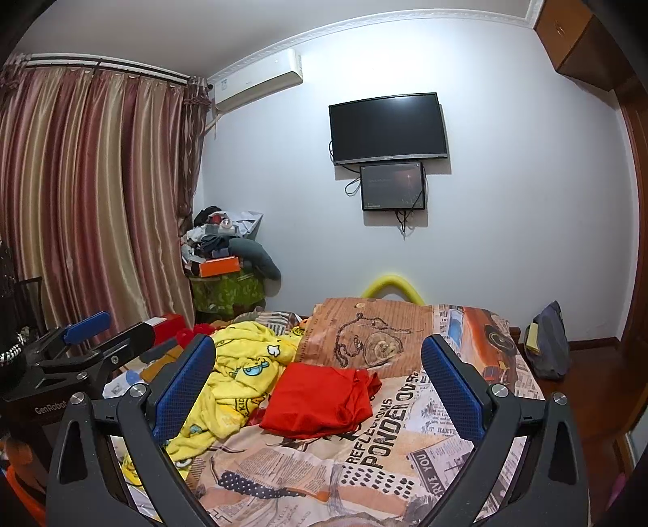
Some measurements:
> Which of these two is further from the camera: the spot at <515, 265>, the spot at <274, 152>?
spot at <274, 152>
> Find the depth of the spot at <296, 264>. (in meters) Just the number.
1.87
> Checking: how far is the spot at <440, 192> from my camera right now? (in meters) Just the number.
1.32
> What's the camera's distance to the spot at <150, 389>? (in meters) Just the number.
0.06
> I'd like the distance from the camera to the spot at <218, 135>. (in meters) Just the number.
1.94
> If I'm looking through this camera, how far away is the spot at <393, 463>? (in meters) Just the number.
0.31
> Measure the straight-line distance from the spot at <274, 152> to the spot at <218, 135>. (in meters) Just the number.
0.70
